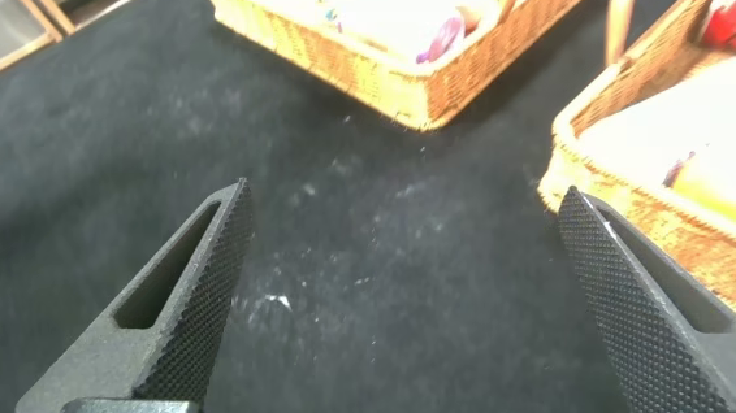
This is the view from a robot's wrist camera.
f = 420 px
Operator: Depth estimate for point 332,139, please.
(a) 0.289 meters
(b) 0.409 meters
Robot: (b)
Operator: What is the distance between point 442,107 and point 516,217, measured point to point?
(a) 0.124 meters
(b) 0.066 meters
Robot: (a)
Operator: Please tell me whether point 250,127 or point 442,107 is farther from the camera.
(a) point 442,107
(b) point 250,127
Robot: (b)
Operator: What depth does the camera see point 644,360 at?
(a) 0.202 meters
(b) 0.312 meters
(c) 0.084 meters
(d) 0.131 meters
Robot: (c)
